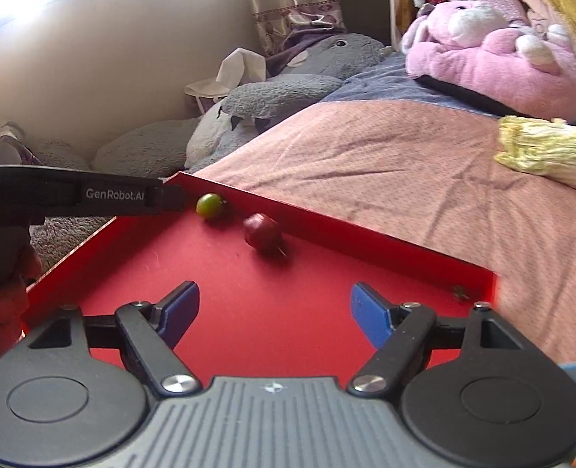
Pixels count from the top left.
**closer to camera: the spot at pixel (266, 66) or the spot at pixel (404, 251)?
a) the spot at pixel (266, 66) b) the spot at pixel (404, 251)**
b

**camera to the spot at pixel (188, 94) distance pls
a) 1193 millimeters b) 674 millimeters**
a

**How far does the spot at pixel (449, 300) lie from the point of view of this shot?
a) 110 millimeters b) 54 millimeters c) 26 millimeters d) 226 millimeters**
d

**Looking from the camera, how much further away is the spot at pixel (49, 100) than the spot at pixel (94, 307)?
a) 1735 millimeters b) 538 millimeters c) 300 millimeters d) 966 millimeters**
b

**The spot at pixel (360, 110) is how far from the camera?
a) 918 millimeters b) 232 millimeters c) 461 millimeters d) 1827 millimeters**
c

